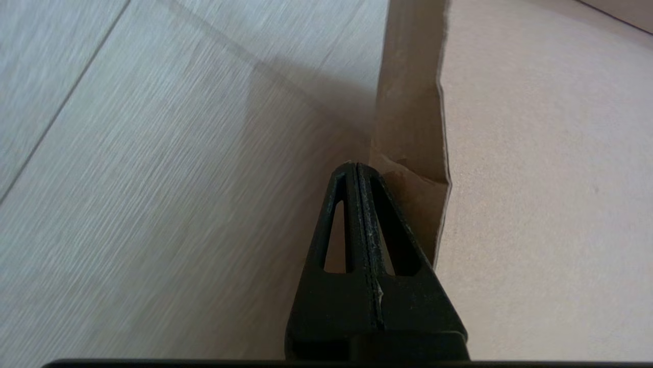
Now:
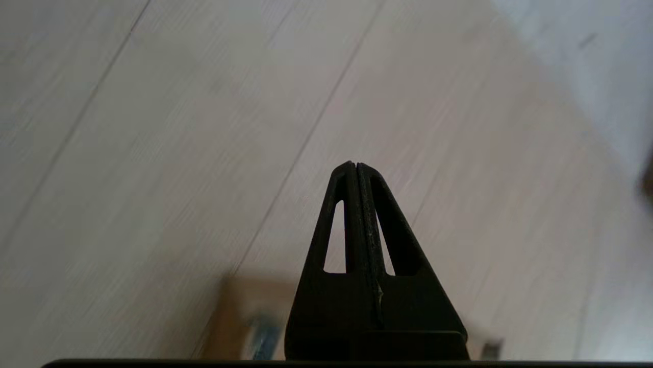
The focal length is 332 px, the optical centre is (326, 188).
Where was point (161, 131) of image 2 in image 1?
[151, 131]
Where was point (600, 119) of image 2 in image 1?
out of view
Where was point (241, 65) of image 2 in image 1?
[277, 30]
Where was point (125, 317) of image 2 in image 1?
out of view
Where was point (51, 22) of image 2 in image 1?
out of view
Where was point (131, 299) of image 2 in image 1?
out of view
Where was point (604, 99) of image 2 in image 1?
out of view
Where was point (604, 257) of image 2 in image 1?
out of view
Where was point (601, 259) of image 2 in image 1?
out of view
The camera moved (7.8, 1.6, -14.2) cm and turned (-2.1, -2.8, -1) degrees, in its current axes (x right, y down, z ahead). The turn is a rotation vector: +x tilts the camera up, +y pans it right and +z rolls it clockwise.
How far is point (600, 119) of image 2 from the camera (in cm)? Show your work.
In image 1: out of view, so can't triangulate
Depth ≈ 62.6 cm
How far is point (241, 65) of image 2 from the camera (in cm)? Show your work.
In image 1: (277, 30)
Lens distortion: small
Corrected for the turn = (277, 30) rotated by (2.1, 2.8, 1) degrees = (296, 15)
Disparity in x = 296 − 241 = 55 px
Pixels from centre = 296 − 326 = -30 px
Depth = (focal length × move right − pixels from centre × move ahead) ÷ disparity = (332 × 7.8 − (-30) × (-14.2)) ÷ 55 = (2589.6 − 426) ÷ 55 = 2163.6 ÷ 55 = 39.3 cm
